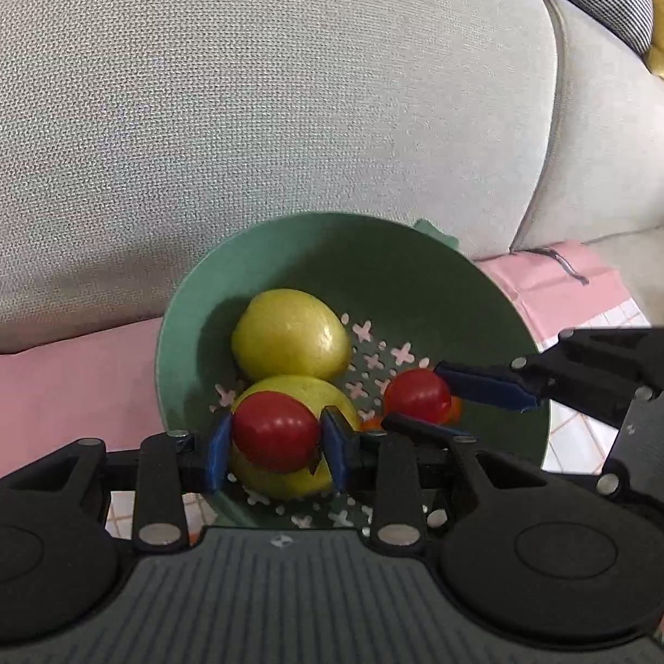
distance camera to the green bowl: 25.6 cm
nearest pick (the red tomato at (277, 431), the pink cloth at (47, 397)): the red tomato
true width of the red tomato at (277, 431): 3.1 cm
